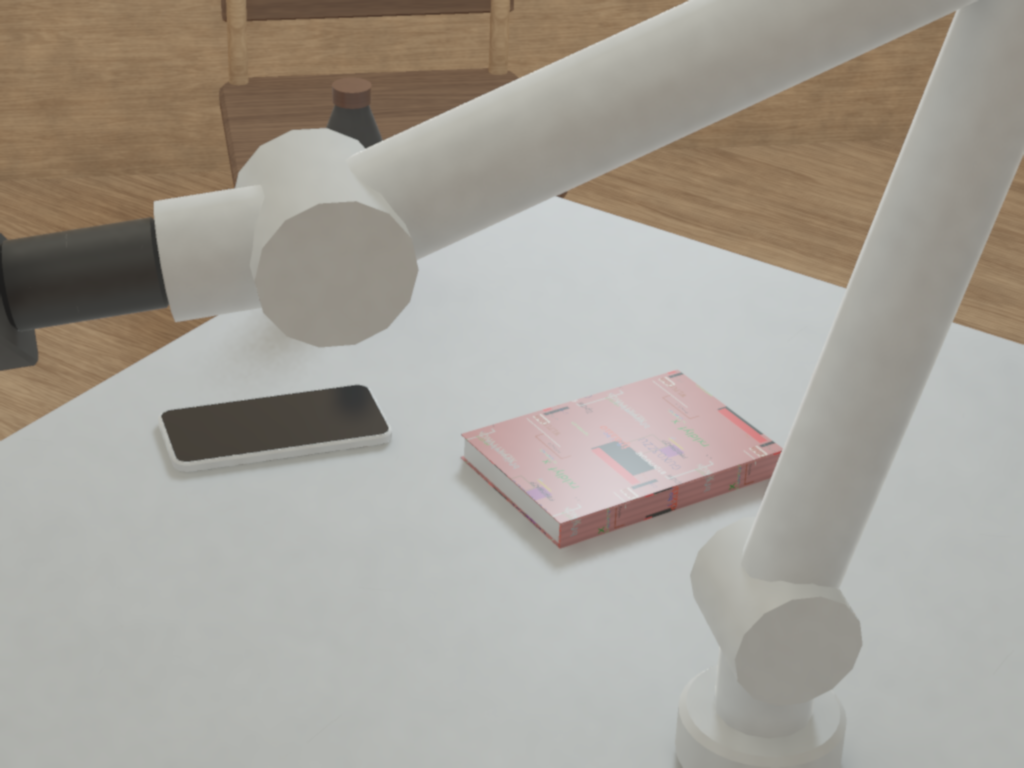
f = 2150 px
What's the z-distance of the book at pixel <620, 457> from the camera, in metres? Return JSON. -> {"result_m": 1.44}
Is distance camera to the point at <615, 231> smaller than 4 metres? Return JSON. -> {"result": true}
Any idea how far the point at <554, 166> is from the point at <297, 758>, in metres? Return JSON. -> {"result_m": 0.42}
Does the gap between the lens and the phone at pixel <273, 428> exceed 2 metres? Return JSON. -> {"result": false}
